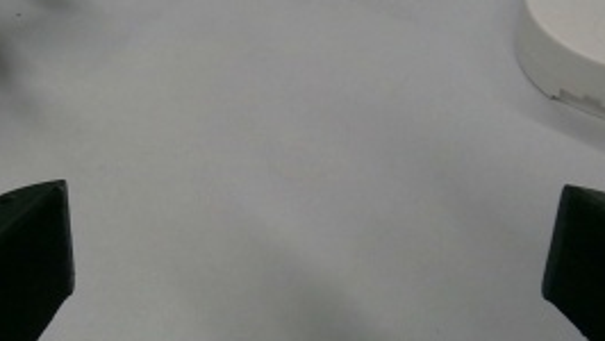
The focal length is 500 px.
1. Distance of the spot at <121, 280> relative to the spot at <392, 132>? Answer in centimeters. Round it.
13 centimeters.
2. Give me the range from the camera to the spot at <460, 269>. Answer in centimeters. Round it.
18 centimeters.
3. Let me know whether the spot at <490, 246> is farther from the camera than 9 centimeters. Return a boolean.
True
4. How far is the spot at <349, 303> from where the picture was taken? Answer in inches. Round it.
7 inches.
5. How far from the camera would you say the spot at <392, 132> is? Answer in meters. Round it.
0.22 meters.
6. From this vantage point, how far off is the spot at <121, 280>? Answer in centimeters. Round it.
21 centimeters.
